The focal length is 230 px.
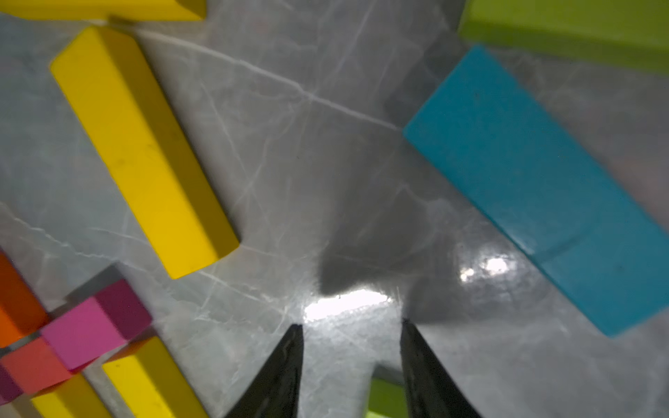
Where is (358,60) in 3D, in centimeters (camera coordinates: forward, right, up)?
(8.2, 0.6, 4.7)

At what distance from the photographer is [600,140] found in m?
0.074

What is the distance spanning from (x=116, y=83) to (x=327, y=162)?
0.272ft

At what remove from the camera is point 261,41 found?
0.087 metres

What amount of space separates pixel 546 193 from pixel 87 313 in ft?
0.689

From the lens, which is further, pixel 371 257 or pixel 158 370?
pixel 158 370

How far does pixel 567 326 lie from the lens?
0.294ft

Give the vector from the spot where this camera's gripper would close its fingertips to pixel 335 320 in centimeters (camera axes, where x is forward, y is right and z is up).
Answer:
(1.5, -0.4, 0.0)

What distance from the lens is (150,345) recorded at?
13.3 cm

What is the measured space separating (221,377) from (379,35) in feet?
0.586

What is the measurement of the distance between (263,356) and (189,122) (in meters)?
0.115

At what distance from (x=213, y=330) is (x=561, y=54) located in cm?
18.2

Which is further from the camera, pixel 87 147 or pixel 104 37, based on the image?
pixel 87 147

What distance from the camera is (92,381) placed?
0.165m

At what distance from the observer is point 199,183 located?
0.099 metres

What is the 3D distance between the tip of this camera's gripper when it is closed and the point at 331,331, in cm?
1.9

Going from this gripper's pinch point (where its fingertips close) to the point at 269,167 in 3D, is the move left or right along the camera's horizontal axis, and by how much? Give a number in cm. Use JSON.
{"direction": "left", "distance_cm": 3.1}

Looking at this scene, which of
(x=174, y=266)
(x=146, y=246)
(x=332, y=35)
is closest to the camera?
(x=332, y=35)

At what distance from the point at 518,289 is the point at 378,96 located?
0.086m

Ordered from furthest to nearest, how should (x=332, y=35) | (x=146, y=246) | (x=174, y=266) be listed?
(x=146, y=246), (x=174, y=266), (x=332, y=35)

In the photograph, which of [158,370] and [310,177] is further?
[158,370]

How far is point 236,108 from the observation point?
95mm

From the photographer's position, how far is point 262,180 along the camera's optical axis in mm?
100

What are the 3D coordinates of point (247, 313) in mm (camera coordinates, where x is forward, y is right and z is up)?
(121, -49, -52)

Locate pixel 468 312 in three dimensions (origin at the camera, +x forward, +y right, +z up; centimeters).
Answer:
(9.6, 5.2, -4.1)

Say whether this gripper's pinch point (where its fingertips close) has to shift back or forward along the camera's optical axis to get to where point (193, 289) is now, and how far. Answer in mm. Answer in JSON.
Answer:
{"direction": "forward", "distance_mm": 29}

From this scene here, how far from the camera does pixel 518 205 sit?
70 mm
